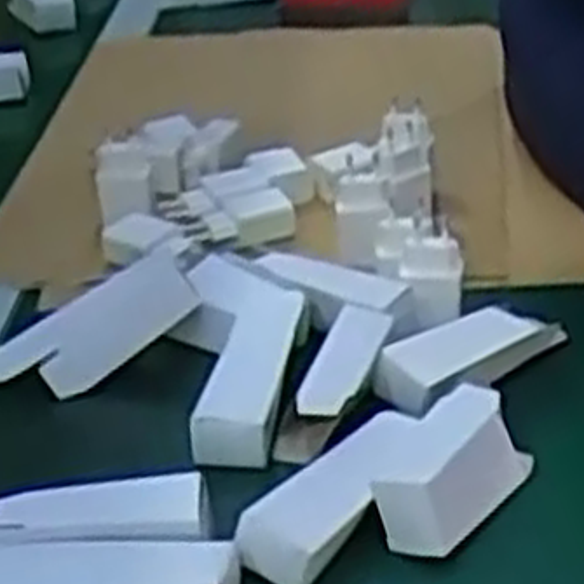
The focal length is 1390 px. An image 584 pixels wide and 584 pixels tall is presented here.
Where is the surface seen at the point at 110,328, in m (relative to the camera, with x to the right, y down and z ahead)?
(-0.114, 0.023, 0.869)

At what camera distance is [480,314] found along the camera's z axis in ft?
2.823

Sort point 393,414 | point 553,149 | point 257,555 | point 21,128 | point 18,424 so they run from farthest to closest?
point 21,128 > point 553,149 > point 18,424 > point 393,414 > point 257,555

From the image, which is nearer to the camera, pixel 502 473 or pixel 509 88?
pixel 502 473

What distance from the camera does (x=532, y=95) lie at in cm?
105.5

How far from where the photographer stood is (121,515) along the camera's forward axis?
696mm

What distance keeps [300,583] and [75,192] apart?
55.4 cm

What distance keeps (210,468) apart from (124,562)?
122 mm

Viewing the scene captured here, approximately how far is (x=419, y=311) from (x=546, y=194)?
0.753 ft

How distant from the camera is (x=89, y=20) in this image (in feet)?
5.376

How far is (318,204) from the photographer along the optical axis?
1050 millimetres

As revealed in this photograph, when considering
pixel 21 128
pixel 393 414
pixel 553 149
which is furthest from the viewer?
pixel 21 128

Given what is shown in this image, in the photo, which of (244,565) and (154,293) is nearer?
(244,565)

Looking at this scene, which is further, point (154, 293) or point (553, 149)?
point (553, 149)

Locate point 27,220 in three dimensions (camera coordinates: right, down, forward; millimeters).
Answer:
(-217, -58, 1140)

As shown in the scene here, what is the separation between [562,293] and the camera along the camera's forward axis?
91.6cm

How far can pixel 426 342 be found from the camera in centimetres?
82.4

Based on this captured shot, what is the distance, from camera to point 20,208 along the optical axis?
112.5cm

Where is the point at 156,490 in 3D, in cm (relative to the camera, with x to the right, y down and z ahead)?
(-6.9, 10.1, 70.3)

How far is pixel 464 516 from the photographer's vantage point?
0.723 m

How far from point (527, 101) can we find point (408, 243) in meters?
0.231

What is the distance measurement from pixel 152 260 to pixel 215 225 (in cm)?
10.3

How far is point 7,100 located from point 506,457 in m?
0.772
